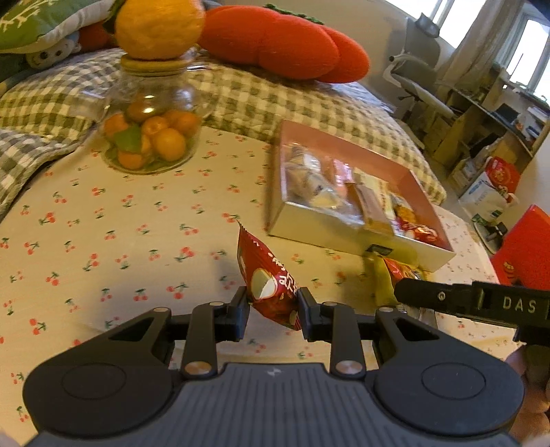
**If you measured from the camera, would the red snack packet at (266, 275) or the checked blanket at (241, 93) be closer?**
red snack packet

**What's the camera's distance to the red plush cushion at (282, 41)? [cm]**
31

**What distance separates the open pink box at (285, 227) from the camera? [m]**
0.25

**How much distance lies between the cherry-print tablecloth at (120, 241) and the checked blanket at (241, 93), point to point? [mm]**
277

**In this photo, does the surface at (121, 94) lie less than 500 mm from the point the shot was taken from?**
yes

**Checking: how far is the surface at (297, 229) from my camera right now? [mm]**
251

